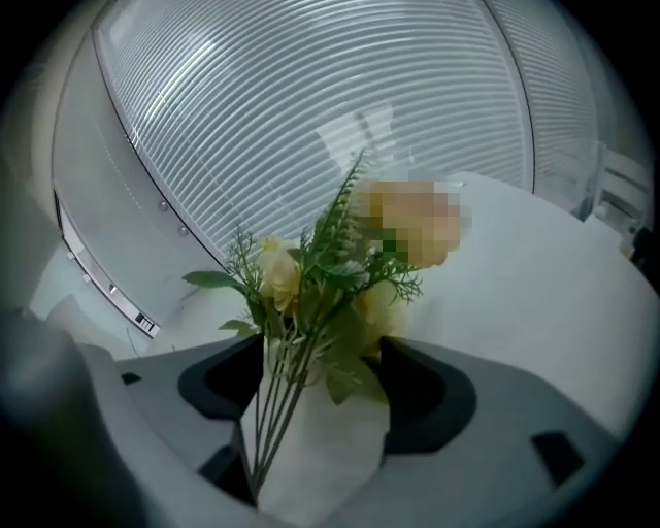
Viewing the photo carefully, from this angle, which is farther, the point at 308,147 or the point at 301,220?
the point at 301,220

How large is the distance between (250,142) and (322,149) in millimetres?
160

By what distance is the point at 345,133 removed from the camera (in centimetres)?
26.6

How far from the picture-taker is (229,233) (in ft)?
1.327

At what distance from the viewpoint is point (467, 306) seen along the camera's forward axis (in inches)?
6.06

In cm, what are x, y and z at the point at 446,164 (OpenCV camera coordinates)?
(27.9, -23.0, 28.2)

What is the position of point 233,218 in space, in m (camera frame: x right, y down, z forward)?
(-0.257, -0.118, 0.377)

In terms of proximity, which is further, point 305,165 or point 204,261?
point 204,261

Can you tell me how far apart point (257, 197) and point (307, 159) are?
0.501ft

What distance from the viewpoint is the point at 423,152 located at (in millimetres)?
274

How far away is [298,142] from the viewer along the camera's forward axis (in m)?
0.278

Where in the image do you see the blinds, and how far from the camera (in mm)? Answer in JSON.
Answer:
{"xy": [309, 124], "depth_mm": 255}

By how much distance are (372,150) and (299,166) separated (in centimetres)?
16.3

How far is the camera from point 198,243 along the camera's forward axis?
0.414 meters

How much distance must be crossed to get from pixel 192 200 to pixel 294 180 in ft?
0.991

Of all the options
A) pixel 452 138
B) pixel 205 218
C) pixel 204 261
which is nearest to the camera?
pixel 452 138

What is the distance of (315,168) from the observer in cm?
31.4

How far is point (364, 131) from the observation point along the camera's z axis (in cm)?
26.1
